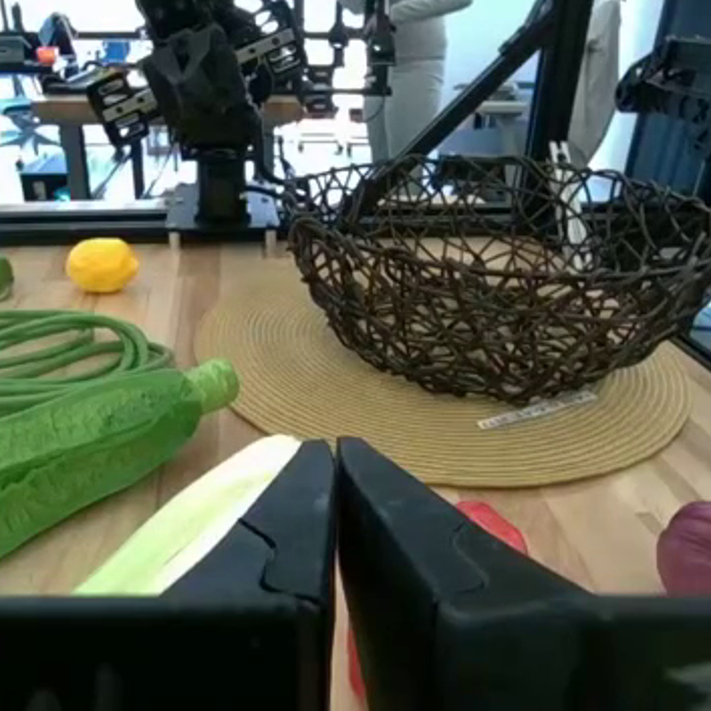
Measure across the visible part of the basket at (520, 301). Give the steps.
Physical size ≈ 25.7 cm
Edge pixels: (292, 248), (701, 307)
Size in the image = sqrt((701 - 292)^2 + (307 - 248)^2) = 413 px
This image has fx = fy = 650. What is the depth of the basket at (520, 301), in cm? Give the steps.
Distance = focal length * physical size / size in the image = 650 * 25.7 / 413 = 40.4 cm
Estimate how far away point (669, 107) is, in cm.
88.7
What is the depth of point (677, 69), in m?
0.912
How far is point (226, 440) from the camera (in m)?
0.408
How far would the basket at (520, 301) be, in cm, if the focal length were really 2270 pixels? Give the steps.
Distance = focal length * physical size / size in the image = 2270 * 25.7 / 413 = 141.3 cm
